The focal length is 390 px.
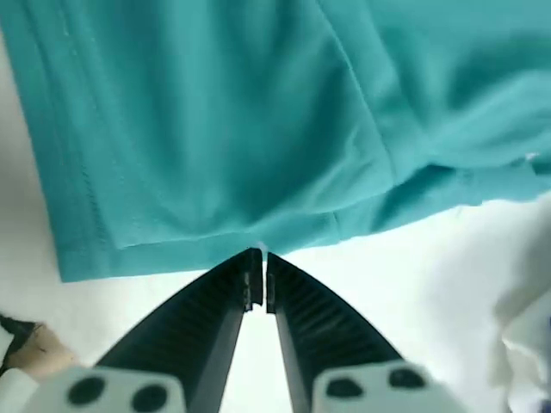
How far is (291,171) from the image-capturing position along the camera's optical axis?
13.7 centimetres

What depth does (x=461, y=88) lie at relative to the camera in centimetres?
13.4

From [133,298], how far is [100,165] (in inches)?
2.07

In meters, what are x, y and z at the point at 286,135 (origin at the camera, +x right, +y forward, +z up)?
(0.001, 0.135, 0.025)

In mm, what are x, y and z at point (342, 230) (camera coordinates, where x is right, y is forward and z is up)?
(23, 150, -9)

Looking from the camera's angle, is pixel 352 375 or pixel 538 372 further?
pixel 538 372

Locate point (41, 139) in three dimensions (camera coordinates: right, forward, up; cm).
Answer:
(-7.9, 12.7, 2.2)

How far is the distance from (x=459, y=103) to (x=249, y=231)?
8.6cm

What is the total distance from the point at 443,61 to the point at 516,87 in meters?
0.028

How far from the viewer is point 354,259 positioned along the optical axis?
0.156 meters

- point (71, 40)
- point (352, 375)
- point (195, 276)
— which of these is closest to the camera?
point (352, 375)

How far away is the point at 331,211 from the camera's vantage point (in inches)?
5.65

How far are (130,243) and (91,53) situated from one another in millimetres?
64

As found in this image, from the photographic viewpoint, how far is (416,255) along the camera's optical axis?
0.159 metres

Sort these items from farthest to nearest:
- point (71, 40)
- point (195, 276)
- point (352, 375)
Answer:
point (195, 276) > point (71, 40) > point (352, 375)

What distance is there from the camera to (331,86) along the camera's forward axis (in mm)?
130

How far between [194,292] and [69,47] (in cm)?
8.5

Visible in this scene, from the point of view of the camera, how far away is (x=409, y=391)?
72mm

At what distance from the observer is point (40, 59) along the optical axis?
0.393 ft

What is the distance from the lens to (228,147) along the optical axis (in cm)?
13.5

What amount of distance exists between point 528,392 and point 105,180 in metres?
0.184

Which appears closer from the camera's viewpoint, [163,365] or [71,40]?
[163,365]

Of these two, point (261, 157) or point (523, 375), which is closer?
point (261, 157)
